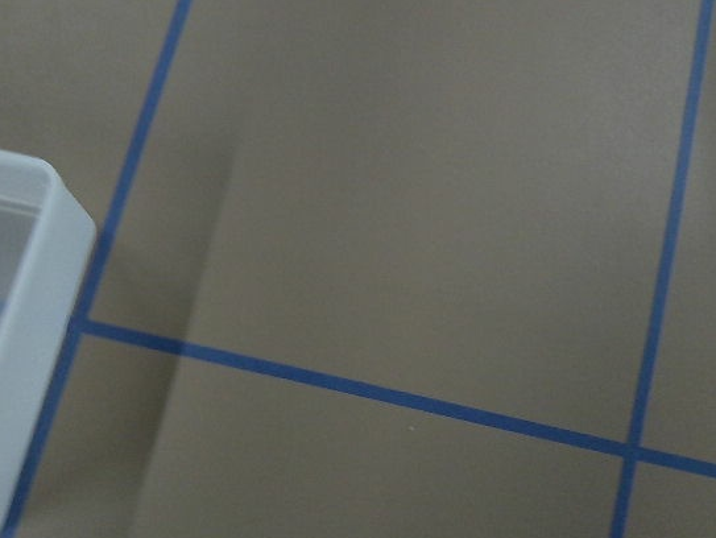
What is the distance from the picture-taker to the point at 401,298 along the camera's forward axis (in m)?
0.433

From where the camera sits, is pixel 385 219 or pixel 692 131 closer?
pixel 385 219

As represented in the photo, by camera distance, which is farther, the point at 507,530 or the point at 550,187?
the point at 550,187

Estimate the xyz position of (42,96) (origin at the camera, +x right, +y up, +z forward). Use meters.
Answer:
(-0.218, 0.119, 0.422)

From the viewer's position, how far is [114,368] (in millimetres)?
404

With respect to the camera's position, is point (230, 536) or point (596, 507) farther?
point (596, 507)

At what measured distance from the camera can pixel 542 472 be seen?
16.82 inches

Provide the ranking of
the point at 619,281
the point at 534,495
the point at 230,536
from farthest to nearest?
the point at 619,281
the point at 534,495
the point at 230,536

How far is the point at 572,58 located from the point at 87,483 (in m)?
0.460

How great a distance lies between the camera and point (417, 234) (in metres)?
0.441

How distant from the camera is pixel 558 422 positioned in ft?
1.423

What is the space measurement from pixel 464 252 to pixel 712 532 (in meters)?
0.266

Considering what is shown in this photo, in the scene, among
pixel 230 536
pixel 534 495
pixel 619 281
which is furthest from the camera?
pixel 619 281

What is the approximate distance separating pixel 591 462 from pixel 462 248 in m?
0.176

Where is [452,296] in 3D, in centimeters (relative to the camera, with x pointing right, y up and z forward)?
(6.8, -1.9, 43.7)

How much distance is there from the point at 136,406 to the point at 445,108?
302 mm

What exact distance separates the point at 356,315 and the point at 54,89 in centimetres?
26.3

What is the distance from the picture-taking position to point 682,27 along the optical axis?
19.27 inches

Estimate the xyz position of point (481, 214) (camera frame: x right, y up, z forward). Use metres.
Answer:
(0.090, 0.040, 0.448)

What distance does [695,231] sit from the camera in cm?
46.6

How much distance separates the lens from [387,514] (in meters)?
0.412

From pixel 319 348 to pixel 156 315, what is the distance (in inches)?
4.43

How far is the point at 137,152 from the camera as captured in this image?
425 millimetres
